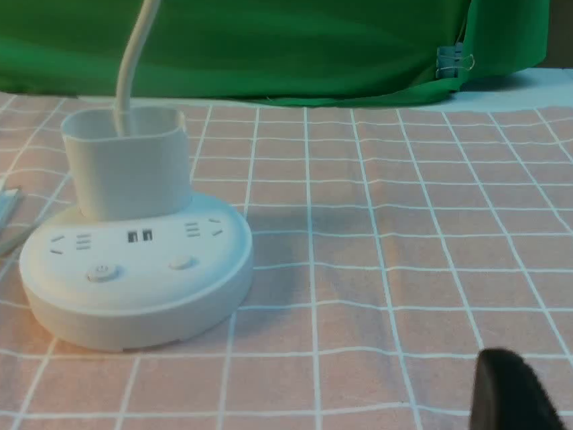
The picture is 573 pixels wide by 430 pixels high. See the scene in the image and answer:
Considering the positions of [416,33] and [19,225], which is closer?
[19,225]

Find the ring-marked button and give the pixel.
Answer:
(102, 272)

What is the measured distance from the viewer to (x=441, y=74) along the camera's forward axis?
62.1cm

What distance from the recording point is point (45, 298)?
325 mm

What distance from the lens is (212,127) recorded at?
56.8 cm

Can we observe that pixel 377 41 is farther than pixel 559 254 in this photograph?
Yes

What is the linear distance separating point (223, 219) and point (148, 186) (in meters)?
0.05

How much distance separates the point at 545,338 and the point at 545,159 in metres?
0.24

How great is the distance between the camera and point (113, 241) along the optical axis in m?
0.36

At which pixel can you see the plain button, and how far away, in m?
(182, 262), 0.342 m

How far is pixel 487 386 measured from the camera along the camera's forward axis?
103 mm

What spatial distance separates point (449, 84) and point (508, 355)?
0.55 metres

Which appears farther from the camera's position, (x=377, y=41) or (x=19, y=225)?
(x=377, y=41)

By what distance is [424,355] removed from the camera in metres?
0.33

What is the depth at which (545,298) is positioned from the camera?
37.1 centimetres

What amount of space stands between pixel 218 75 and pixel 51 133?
16.7cm

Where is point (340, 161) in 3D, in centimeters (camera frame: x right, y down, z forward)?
(4.6, -4.6, 51.7)

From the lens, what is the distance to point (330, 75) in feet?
2.02

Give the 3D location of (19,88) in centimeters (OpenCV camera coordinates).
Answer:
(-26.2, -12.4, 62.1)
